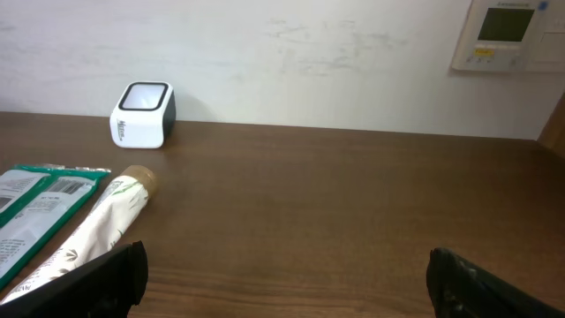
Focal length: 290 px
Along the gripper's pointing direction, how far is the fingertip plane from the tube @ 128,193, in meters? 0.210 m.
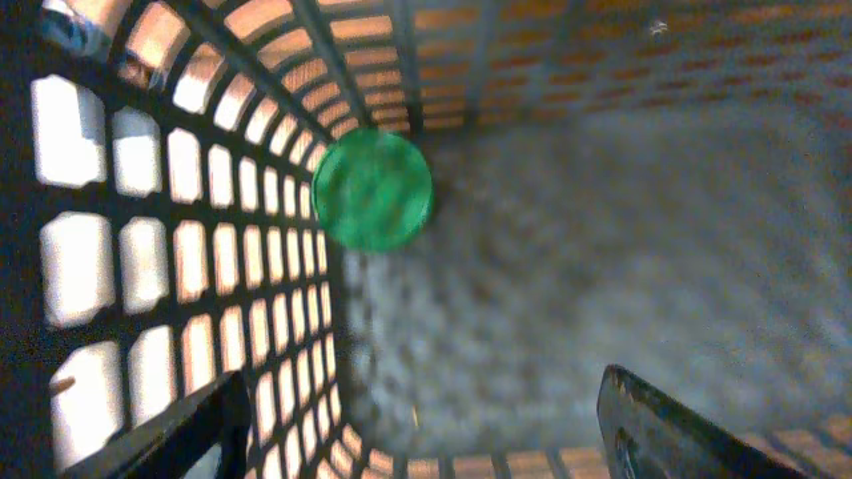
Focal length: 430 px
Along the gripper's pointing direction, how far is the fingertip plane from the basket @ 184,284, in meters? 0.061 m.
